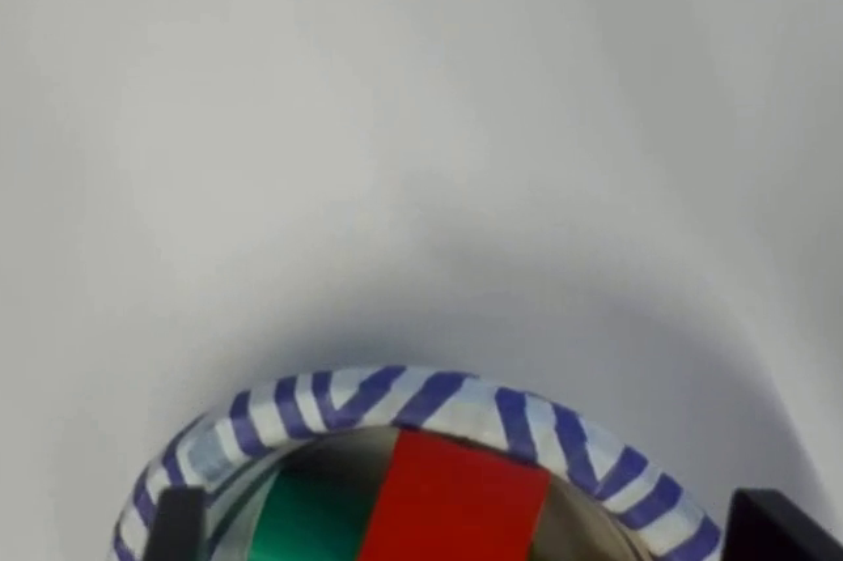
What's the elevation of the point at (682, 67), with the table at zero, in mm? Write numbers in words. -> zero millimetres
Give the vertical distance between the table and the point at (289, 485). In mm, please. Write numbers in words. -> nineteen millimetres
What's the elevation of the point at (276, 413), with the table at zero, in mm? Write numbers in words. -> forty-four millimetres
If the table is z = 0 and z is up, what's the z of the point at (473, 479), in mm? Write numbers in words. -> thirty-three millimetres
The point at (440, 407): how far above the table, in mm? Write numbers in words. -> forty-two millimetres
